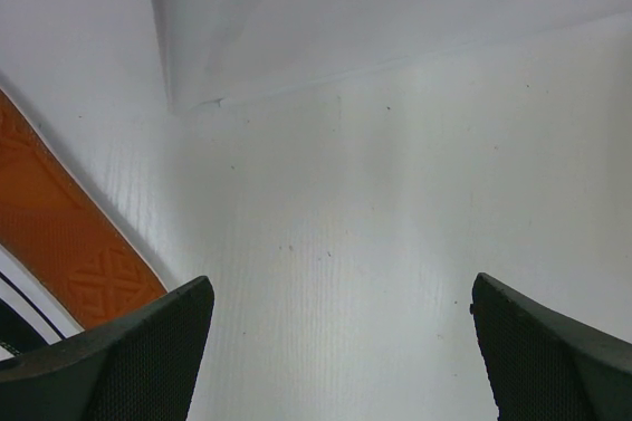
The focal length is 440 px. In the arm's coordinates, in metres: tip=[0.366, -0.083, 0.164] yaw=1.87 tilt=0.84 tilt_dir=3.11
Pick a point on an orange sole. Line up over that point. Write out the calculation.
Orange sole: pixel (36, 210)
Going straight down, the gripper lands at: (261, 237)
Offset right in the image ~ -0.118 m
Offset up in the image ~ 0.022 m
Image right, in the arm's axes = (cos(yaw), sin(yaw)) = (cos(1.87), sin(1.87)) = (-0.295, 0.956)
Image up, in the arm's axes = (-sin(yaw), cos(yaw)) = (-0.956, -0.295)
Move = offset right * image right + offset up * image up = -0.118 * (-0.295, 0.956) + 0.022 * (-0.956, -0.295) = (0.014, -0.119) m
Goal = tip + move = (0.366, -0.083) + (0.014, -0.119) = (0.380, -0.202) m
Length of the move = sqrt(0.014**2 + (-0.119)**2) = 0.120 m
Lined up before the move (within 0.02 m)? 0.120 >= 0.02, so no
